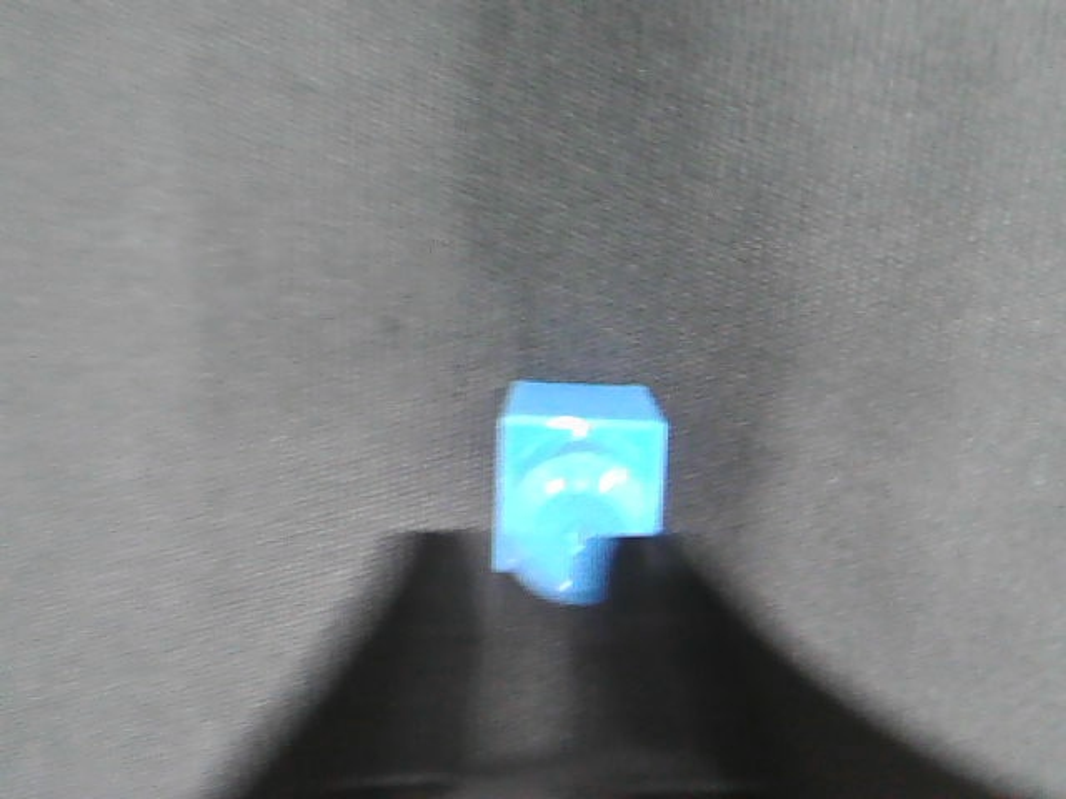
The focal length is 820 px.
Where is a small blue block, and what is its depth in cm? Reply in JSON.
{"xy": [582, 475], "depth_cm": 15.6}
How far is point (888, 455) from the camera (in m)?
0.194
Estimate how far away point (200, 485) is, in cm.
20.0
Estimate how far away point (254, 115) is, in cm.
17.9
